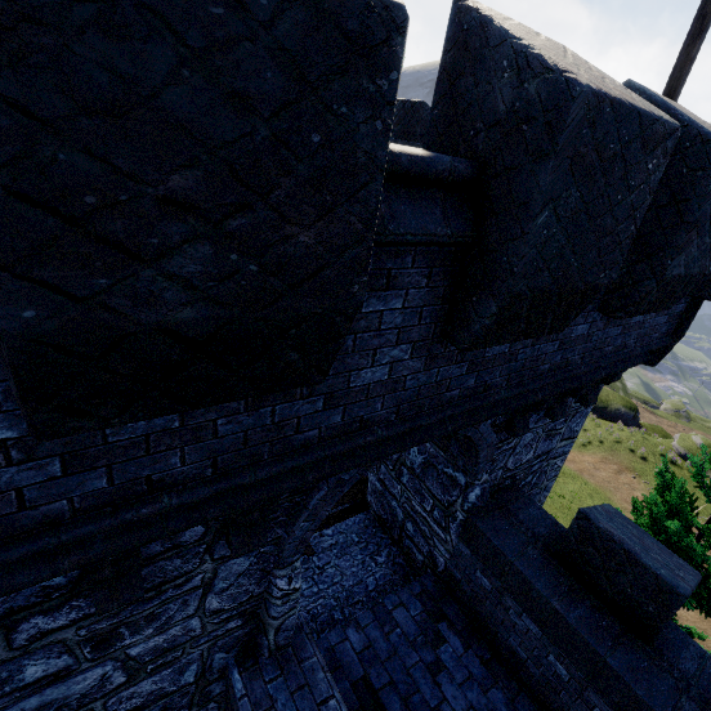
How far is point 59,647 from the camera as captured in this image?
11.3ft

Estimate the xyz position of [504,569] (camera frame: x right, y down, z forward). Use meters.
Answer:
(2.15, 3.07, 5.91)

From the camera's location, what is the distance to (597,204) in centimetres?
266

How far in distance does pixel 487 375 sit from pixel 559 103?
2.40 metres

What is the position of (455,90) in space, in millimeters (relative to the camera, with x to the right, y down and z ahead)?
(705, -1858, 2799)

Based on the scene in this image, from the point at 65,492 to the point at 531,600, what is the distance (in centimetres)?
576

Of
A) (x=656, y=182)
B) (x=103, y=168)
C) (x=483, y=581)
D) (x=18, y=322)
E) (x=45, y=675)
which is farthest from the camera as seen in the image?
(x=483, y=581)

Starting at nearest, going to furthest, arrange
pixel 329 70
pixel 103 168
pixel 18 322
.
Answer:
pixel 103 168, pixel 18 322, pixel 329 70

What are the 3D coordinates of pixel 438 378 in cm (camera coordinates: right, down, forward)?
(73, 19, 357)

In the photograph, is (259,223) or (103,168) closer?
(103,168)

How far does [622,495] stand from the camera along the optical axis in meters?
29.0

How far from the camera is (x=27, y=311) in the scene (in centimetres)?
131

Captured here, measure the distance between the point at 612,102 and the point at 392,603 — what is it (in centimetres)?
713

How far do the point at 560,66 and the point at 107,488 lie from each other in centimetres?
345

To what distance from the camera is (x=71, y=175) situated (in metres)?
1.20

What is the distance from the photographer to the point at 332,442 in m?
3.21

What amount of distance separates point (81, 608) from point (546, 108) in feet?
15.7

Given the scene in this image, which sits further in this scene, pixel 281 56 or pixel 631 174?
pixel 631 174

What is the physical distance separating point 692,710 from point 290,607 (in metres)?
4.53

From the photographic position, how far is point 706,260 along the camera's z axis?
14.1 ft

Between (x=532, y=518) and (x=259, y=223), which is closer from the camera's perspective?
(x=259, y=223)

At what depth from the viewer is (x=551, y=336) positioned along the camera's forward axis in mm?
4331

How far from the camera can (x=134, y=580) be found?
130 inches
